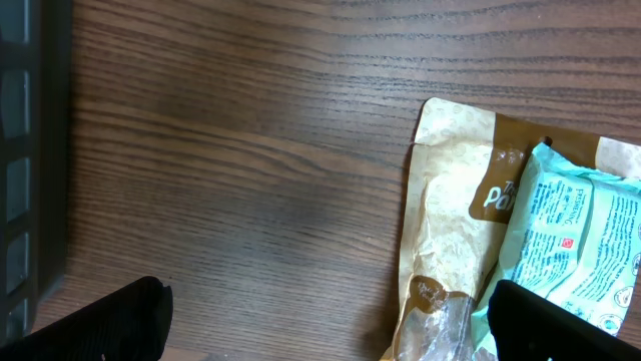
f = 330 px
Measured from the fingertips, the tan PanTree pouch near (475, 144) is 14.0 cm away.
